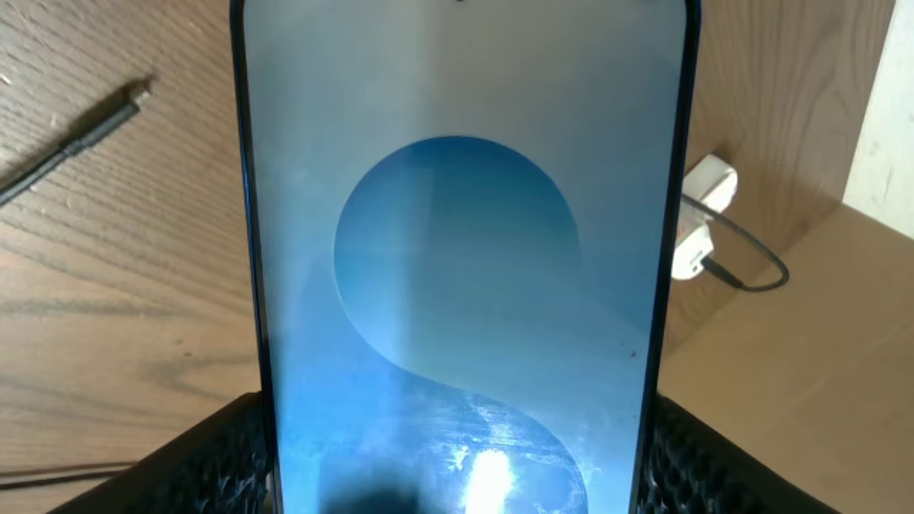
Question: Am I, at my fingertips, closer than 1 inch to the phone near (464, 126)?
Answer: nope

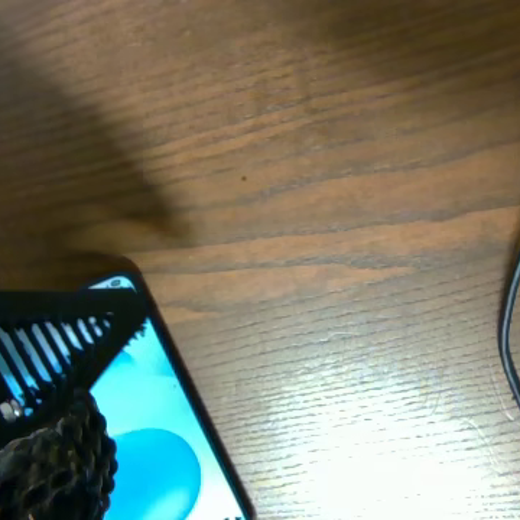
Question: Am I, at my fingertips, closer than 3 inches to the phone?
Answer: nope

